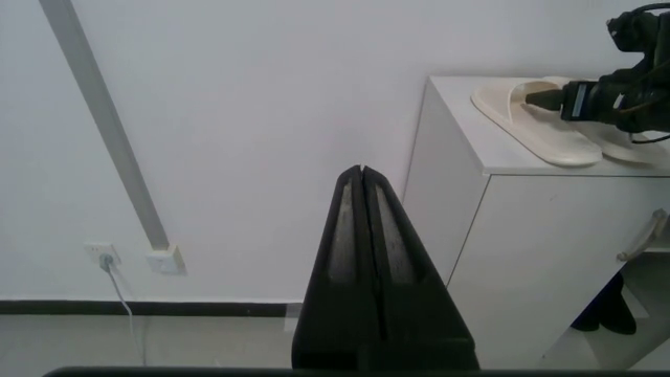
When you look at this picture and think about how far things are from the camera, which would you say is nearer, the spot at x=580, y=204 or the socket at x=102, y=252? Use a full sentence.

Comparing the spot at x=580, y=204 with the socket at x=102, y=252, the nearer to the camera is the spot at x=580, y=204.

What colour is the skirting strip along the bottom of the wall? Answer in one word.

Black

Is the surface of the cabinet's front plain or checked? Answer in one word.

Plain

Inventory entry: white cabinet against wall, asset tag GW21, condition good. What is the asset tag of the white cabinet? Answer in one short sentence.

The asset tag is GW21.

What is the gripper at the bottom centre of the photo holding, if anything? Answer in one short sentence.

It is not holding anything.

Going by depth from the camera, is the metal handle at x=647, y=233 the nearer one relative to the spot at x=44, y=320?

yes

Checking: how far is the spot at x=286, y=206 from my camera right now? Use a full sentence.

The photo places the spot at x=286, y=206 at a depth of 649mm.

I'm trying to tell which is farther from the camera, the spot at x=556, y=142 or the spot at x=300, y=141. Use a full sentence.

As for the spot at x=556, y=142 and the spot at x=300, y=141, the farther away is the spot at x=300, y=141.

